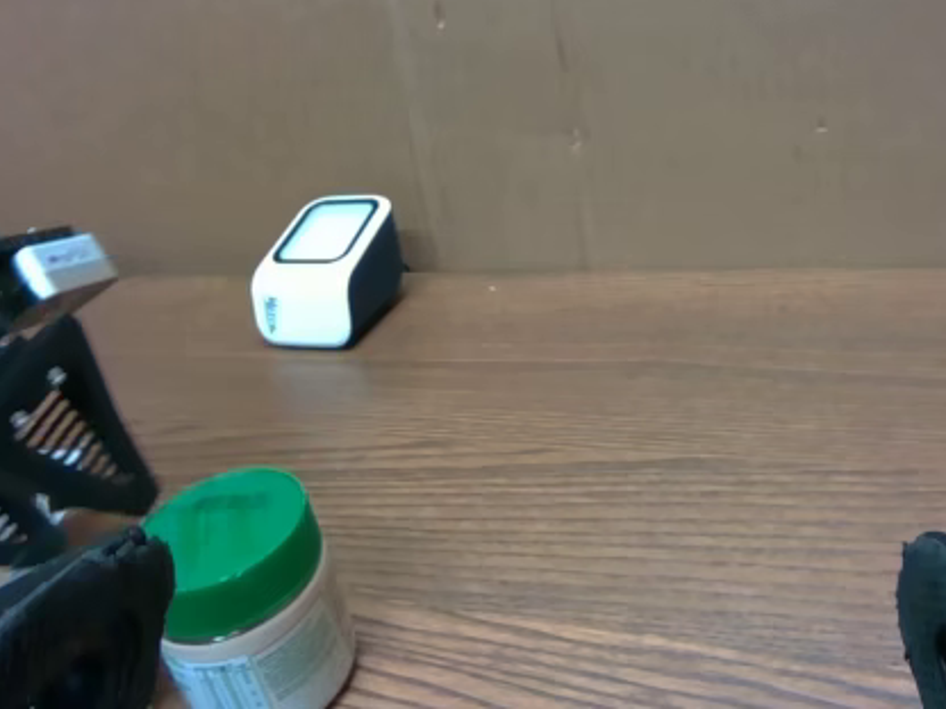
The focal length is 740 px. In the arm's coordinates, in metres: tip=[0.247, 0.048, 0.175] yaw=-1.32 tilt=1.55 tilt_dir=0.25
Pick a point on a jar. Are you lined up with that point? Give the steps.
Jar: at (260, 626)
Going straight down, the gripper lands: below the image
Error right in the image ≈ -0.119 m
Error up in the image ≈ 0.111 m
Image right, in the arm's axes = (cos(yaw), sin(yaw)) = (cos(-1.32), sin(-1.32)) = (0.248, -0.969)
Image up, in the arm's axes = (-sin(yaw), cos(yaw)) = (0.969, 0.248)
Move = error right · image right + error up · image up = -0.119 · (0.248, -0.969) + 0.111 · (0.969, 0.248) = (0.078, 0.143) m
Goal = tip + move = (0.247, 0.048) + (0.078, 0.143) = (0.325, 0.191) m
Distance to move = √(0.078² + 0.143²) = 0.163 m
Lined up (within 0.02 m)? 0.163 ≥ 0.02, so no
